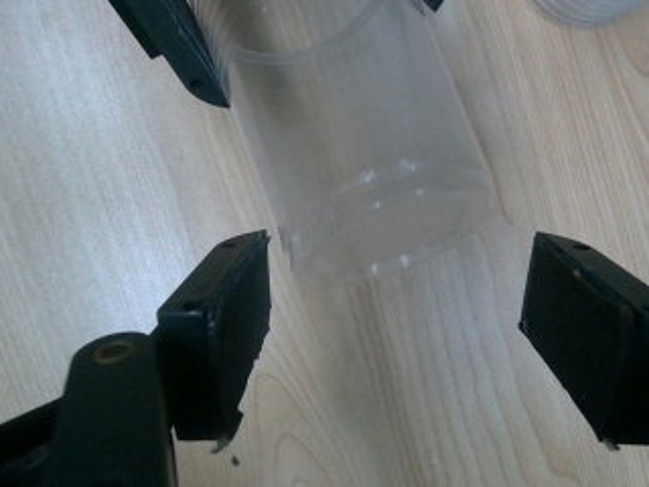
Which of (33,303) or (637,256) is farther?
(637,256)

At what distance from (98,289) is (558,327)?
0.564 ft

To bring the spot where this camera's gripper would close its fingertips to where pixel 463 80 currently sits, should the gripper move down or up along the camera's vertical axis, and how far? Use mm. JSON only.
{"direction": "up", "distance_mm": 83}

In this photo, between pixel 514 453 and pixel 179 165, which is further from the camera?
pixel 514 453

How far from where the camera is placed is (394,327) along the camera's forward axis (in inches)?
7.82

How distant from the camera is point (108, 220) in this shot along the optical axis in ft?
0.607

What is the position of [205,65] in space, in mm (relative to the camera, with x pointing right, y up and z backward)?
(-31, 46, -116)

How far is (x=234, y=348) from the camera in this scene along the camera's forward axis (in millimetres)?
80

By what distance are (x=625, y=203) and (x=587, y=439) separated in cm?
12.0

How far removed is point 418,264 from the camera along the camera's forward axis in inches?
7.79

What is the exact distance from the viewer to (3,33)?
178mm

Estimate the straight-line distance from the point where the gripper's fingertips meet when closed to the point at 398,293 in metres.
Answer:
0.089

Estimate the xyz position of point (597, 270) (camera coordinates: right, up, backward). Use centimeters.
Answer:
(5.0, -0.5, -7.7)

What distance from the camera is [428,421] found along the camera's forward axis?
202 millimetres

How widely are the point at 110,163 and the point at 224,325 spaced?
0.137 m

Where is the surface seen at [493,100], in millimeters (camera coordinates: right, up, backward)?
(79, 66, -199)

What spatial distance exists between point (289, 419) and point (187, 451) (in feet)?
0.147

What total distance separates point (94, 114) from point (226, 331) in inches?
5.75

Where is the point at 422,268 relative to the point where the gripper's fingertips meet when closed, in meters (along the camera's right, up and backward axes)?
(0.029, -0.003, -0.087)

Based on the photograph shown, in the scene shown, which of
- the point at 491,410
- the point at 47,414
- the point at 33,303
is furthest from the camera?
the point at 491,410

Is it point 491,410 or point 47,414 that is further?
point 491,410

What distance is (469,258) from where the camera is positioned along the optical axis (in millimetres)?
201

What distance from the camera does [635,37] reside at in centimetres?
20.5

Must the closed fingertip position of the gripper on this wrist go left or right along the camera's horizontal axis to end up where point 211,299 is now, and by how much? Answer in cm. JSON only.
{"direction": "left", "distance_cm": 3.5}

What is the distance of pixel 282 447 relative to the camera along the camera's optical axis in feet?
0.643

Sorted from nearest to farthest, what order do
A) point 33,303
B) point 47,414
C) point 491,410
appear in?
point 47,414
point 33,303
point 491,410

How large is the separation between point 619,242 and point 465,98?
0.106 metres
